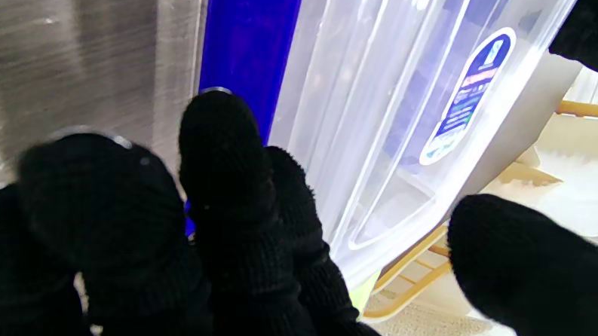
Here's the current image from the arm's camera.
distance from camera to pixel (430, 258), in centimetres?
Approximately 65.0 centimetres.

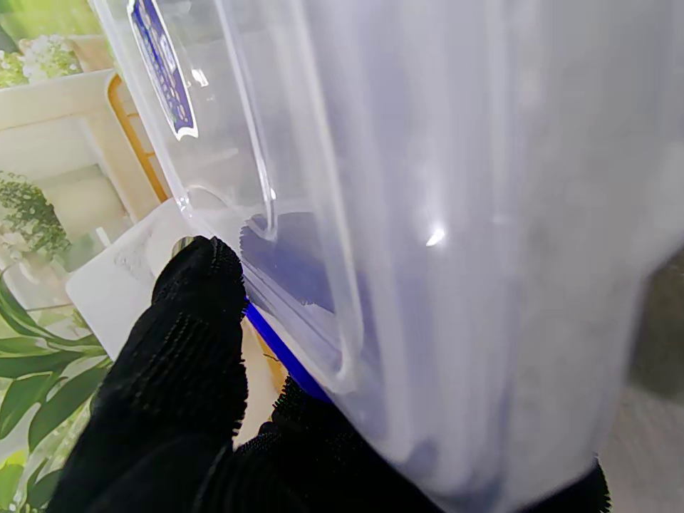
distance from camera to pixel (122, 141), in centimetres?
Approximately 47.1 centimetres.

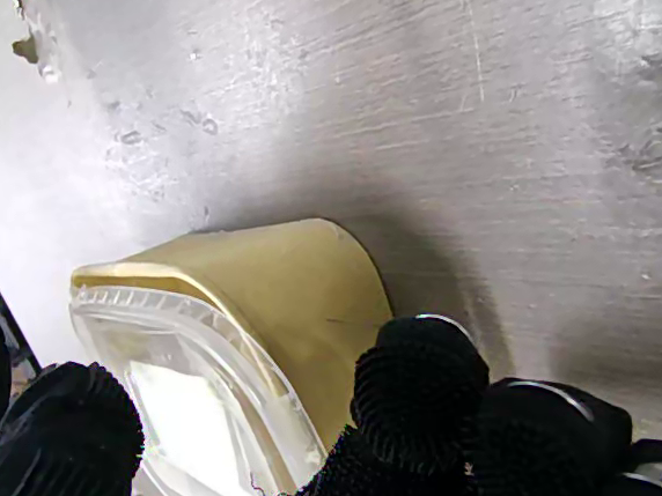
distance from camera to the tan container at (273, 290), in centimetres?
Approximately 18.6 centimetres.

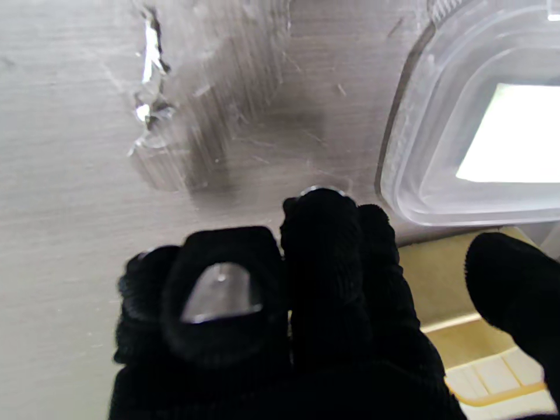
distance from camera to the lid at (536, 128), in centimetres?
Approximately 15.2 centimetres.

